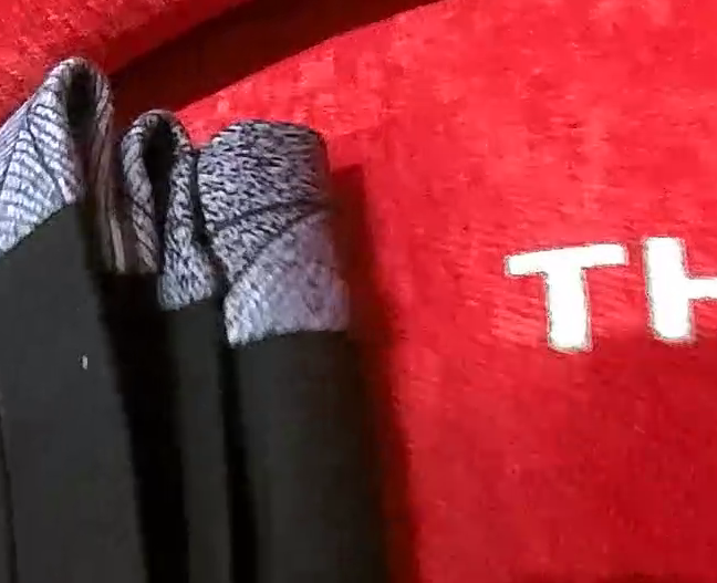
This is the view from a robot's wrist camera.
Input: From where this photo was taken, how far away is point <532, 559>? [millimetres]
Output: Approximately 141 millimetres
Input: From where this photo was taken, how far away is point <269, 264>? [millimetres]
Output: Approximately 140 millimetres
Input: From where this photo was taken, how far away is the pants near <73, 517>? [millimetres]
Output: Approximately 117 millimetres
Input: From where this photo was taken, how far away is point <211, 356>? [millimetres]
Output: Approximately 131 millimetres
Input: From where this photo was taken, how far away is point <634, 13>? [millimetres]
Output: Approximately 171 millimetres
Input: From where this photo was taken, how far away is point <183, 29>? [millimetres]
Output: Approximately 200 millimetres
